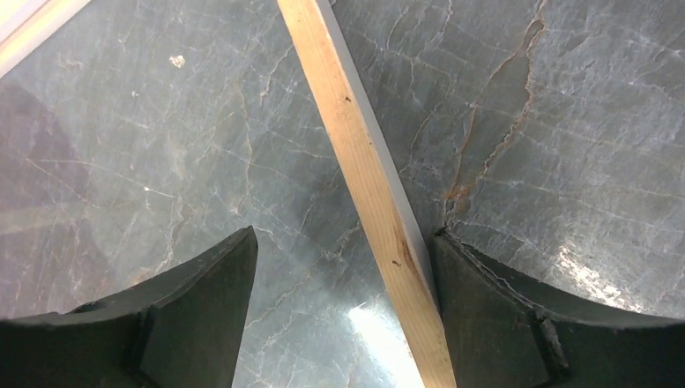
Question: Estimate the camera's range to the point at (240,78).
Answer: 18.5 centimetres

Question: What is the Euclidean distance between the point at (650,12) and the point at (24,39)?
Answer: 33.2 centimetres

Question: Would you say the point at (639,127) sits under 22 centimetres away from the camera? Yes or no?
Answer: yes

